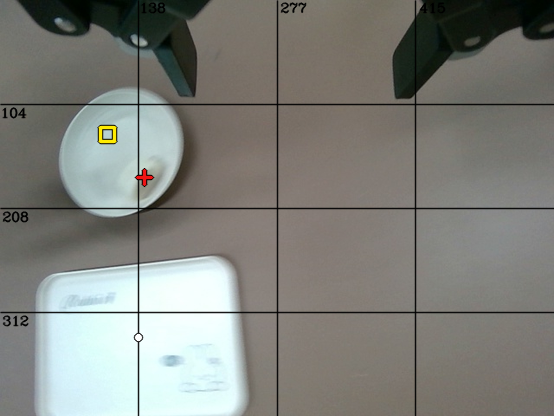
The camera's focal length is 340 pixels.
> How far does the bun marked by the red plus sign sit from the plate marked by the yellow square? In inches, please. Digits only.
3.9
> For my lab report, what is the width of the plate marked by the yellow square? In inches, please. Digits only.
8.1
